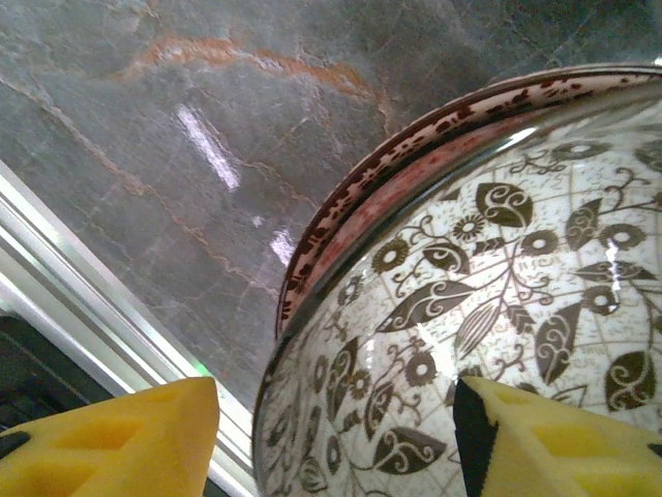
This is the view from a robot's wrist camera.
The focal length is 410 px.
From the fingertips, how far forward (along the gripper axis) is the silver metal rail at pixel (x=71, y=281)?
69 millimetres

How far is the silver metal rail at pixel (x=71, y=281) laterally from where the fingertips are?
Left 104 millimetres

how far left right up down to get on the round cream ceramic bowl at pixel (x=487, y=310)
Right 42 millimetres, up 10 millimetres

If the hand keeps moving straight where it points, how far until the fingertips are level with the round cream ceramic bowl at pixel (x=487, y=310)?
22 millimetres

